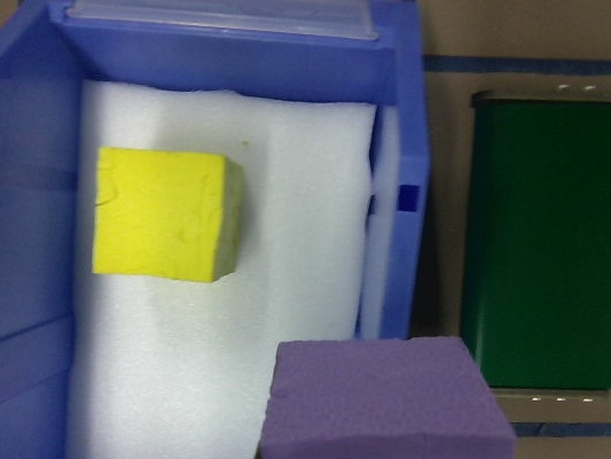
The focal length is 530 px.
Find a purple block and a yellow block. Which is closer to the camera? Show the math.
Purple block: pixel (384, 441), depth ≈ 11.8 cm
Yellow block: pixel (165, 215), depth ≈ 25.3 cm
Compare the depths: 11.8 < 25.3
Closer to the camera: purple block
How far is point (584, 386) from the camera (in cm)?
28.5
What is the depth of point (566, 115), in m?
0.27
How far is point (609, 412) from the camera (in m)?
0.36
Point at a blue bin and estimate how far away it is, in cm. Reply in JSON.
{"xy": [10, 230], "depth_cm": 25.9}
